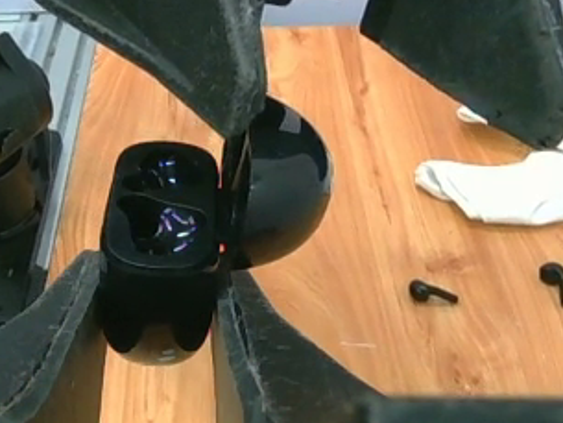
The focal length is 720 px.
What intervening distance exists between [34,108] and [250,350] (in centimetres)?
39.4

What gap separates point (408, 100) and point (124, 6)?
0.534 meters

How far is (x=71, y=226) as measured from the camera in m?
0.534

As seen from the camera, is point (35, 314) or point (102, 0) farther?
point (102, 0)

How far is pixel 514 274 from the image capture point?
1.721 ft

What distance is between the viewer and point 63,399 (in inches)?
3.50

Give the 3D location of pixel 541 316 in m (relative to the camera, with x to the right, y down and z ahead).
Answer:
(0.170, 0.069, 0.500)

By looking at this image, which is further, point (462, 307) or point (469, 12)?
point (462, 307)

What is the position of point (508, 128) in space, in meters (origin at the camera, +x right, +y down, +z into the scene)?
(0.050, -0.019, 0.165)

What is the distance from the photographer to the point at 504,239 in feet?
1.793

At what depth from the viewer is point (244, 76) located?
115 mm

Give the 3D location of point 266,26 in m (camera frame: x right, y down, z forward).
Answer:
(-0.016, -0.193, 0.747)

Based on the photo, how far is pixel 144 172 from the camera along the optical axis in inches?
5.30

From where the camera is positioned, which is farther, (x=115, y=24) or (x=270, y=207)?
(x=115, y=24)

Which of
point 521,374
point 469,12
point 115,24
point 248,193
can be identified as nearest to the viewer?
point 248,193

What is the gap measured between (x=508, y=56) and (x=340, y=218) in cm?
39.2

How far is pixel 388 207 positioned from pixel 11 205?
0.922 feet

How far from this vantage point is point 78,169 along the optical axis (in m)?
0.580

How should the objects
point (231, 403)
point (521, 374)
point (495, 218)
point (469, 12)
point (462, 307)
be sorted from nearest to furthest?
1. point (231, 403)
2. point (469, 12)
3. point (521, 374)
4. point (462, 307)
5. point (495, 218)

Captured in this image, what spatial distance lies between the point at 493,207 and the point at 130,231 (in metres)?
0.464

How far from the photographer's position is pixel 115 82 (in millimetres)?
665

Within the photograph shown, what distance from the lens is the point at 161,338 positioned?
12.1 centimetres

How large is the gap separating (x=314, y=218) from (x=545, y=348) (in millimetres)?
405
